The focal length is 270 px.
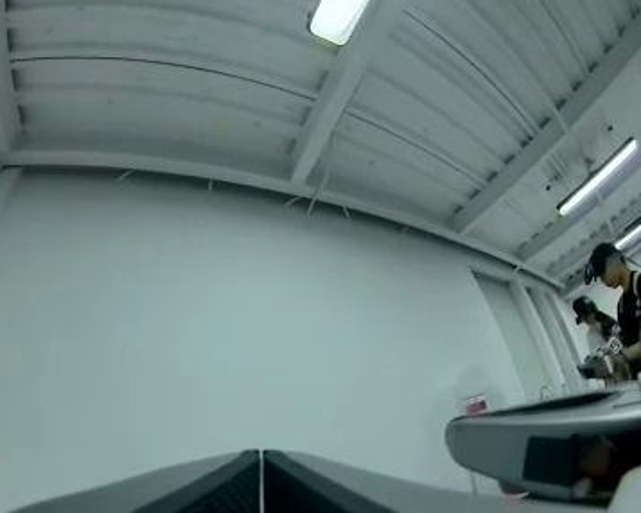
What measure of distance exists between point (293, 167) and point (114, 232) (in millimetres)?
1246

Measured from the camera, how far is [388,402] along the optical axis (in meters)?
1.371

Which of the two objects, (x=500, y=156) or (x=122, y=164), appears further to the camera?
(x=500, y=156)

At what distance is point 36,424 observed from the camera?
1.686 ft

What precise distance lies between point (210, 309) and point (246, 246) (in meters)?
0.506

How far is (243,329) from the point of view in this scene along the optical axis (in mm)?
1234

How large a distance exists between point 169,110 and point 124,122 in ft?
0.953

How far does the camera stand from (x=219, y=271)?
1391 millimetres

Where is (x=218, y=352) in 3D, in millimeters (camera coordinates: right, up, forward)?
(-453, -422, 1091)

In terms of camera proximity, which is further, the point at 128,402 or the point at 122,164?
the point at 122,164

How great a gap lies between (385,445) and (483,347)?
5.349 feet

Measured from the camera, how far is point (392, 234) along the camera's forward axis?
103.53 inches

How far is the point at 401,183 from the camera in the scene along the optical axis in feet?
8.343

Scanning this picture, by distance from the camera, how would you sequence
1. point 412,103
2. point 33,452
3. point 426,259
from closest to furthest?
point 33,452 < point 412,103 < point 426,259

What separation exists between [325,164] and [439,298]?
4.817ft

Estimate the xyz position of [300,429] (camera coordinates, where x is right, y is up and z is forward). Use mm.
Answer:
(-65, -762, 1038)

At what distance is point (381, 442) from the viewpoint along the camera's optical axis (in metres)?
1.180

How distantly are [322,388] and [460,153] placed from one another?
2.360 metres

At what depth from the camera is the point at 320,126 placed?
1.688 meters

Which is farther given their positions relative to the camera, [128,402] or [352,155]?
[352,155]

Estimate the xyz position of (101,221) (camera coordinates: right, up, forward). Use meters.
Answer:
(-1.171, 0.251, 1.212)

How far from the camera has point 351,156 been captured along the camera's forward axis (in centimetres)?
216.7

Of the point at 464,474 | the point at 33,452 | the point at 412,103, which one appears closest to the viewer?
the point at 33,452
